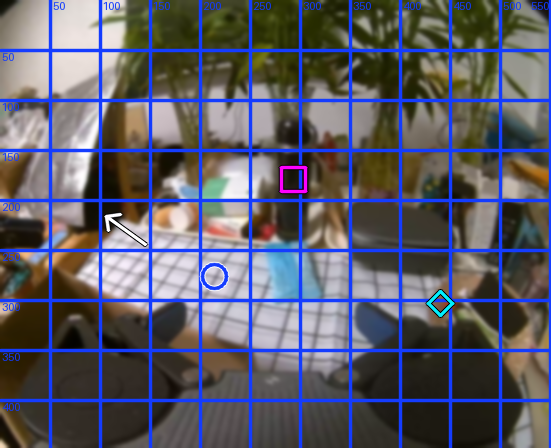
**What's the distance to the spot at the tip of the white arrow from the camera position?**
68.6 cm

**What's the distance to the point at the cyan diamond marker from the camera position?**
34.8 cm

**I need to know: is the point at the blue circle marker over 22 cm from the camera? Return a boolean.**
true

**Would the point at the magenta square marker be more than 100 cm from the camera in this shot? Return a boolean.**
false

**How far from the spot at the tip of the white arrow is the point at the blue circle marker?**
49.5 cm

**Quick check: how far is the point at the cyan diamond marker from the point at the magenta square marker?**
33.2 cm

